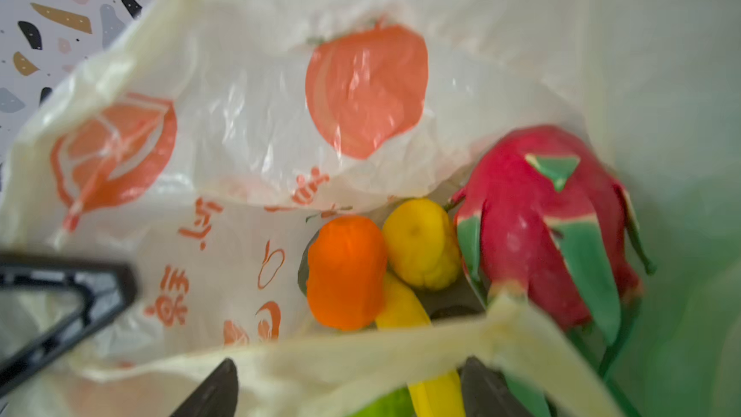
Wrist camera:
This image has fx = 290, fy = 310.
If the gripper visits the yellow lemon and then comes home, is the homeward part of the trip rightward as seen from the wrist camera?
no
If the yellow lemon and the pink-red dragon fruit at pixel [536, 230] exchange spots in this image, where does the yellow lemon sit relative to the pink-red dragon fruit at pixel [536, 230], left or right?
right
